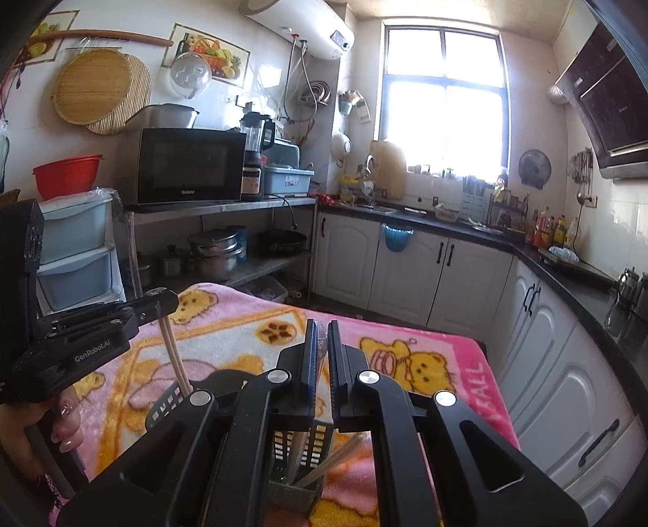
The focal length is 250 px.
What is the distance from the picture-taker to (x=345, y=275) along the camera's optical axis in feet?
5.403

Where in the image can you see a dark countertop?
(561,286)

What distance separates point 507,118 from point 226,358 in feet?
7.675

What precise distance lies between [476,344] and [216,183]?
95.3cm

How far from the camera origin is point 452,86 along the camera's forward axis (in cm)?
147.3

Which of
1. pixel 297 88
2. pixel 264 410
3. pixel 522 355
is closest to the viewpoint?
pixel 264 410

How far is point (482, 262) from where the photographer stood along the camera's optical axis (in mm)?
1194

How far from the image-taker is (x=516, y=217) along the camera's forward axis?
1348 millimetres

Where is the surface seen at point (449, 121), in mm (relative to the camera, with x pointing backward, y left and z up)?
(-1590, -1046, 1190)

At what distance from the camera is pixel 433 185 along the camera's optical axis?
1.724 meters

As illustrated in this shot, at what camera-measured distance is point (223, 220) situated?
1404 mm

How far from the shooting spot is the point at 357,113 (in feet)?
5.930

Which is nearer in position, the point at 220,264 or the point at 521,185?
the point at 220,264

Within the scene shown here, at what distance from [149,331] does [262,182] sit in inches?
35.56

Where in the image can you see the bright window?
[443, 101]

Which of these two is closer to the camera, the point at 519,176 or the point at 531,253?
the point at 531,253

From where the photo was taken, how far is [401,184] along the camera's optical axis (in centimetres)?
182.5

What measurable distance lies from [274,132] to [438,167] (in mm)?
1333

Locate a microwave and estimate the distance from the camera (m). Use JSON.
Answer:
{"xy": [188, 166], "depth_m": 0.705}

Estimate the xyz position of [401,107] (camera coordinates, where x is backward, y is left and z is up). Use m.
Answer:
(-1.739, -0.689, 1.371)

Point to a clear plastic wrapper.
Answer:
(321, 357)

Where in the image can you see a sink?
[376,208]
